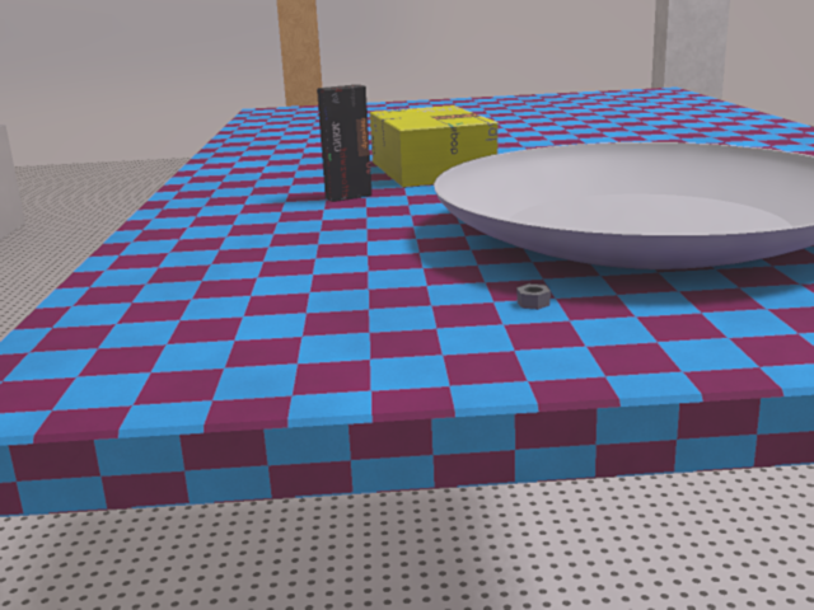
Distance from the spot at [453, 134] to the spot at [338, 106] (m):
0.09
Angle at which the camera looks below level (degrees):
20
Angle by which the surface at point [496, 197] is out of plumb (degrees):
63
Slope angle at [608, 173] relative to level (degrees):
29
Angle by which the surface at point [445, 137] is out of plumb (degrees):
0
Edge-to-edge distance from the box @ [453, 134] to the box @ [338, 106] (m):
0.03
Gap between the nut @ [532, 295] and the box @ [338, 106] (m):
0.23
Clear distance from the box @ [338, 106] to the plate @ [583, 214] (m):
0.08
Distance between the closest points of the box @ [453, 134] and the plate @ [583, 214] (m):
0.05
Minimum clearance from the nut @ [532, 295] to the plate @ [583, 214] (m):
0.02
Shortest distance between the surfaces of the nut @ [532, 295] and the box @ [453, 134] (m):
0.25
